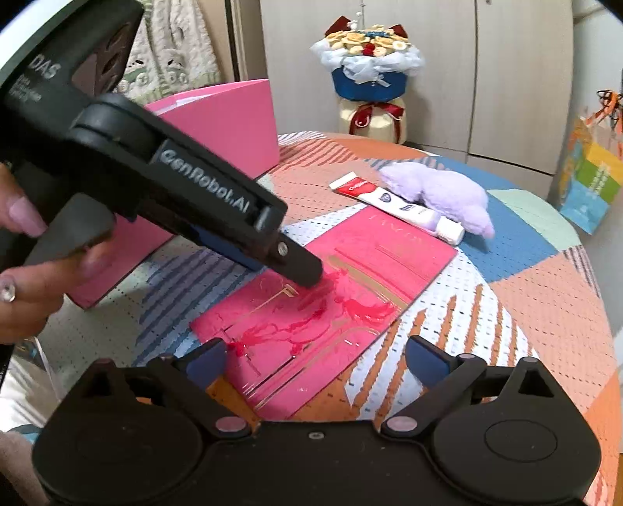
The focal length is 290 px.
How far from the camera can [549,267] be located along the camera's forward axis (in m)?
0.195

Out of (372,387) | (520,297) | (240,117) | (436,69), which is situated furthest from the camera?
(436,69)

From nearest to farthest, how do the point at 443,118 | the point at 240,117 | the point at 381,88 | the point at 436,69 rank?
1. the point at 240,117
2. the point at 381,88
3. the point at 436,69
4. the point at 443,118

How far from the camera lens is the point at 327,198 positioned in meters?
0.274

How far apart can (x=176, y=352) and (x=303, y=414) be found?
0.087 metres

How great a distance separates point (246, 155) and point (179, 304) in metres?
0.186

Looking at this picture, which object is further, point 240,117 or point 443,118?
point 443,118

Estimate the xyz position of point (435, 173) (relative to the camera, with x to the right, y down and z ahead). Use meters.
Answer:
(0.109, -0.092, 0.237)

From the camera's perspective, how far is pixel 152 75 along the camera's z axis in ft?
2.374

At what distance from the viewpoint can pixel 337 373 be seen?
14.6cm

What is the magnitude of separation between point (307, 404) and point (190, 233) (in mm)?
122

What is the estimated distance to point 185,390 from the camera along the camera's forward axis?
6.7cm

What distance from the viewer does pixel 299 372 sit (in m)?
0.147

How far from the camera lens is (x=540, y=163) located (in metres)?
0.720

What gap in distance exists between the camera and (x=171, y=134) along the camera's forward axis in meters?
0.066

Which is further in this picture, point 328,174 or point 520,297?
point 328,174

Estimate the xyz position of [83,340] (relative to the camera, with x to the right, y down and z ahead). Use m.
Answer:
(-0.174, 0.049, 0.162)

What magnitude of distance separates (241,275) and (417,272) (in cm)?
12.4

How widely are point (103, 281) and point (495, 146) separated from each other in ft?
3.456

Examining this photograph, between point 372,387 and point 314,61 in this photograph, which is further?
point 314,61

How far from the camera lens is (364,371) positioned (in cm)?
14.7

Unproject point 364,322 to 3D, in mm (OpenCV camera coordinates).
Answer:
(29, 28, 168)

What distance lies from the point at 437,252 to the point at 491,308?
61 millimetres
